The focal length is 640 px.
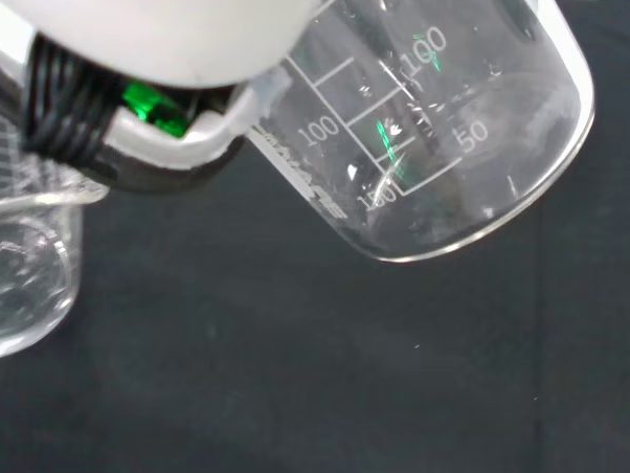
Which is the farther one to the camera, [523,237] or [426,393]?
[523,237]

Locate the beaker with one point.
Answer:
(447, 136)

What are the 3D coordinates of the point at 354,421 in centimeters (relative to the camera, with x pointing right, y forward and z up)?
(1.7, 26.9, -7.8)

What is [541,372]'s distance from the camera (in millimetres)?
312

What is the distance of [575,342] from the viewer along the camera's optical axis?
328mm

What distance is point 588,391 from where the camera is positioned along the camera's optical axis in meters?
0.314

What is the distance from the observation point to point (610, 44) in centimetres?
49.3

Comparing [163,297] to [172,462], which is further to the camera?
[163,297]

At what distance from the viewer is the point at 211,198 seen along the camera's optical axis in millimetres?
308

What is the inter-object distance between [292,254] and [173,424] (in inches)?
3.78

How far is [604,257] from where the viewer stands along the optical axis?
14.45 inches

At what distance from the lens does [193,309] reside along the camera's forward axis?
274 mm

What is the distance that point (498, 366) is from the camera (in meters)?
0.306

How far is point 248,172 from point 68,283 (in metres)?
0.105

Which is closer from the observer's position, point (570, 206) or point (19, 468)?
point (19, 468)

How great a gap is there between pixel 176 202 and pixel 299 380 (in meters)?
0.101

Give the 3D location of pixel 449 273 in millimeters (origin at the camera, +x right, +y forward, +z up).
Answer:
(69, 327, -19)

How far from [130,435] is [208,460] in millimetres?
31
